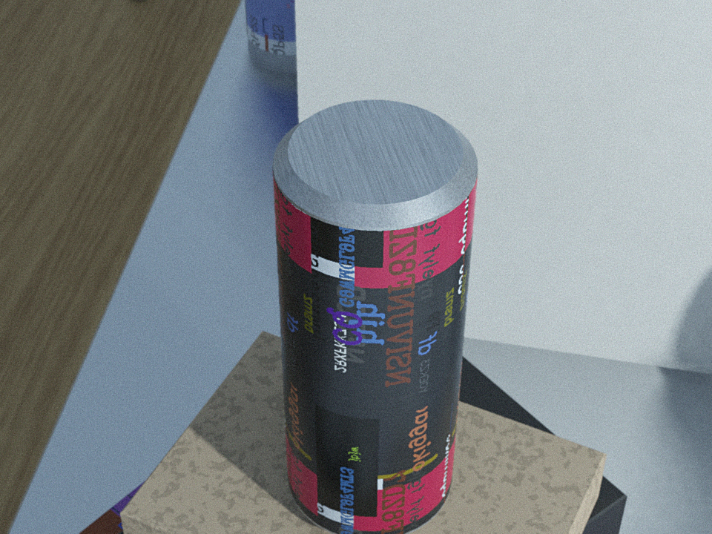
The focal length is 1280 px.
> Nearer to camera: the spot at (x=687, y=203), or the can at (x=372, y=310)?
The can at (x=372, y=310) is nearer the lens.
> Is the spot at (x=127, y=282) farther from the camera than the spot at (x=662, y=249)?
Yes
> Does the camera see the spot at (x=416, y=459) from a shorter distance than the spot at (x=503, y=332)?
Yes
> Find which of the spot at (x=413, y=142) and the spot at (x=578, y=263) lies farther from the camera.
The spot at (x=578, y=263), it's more distant.
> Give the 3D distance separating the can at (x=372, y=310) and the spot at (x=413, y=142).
My estimate is 4.4 cm.
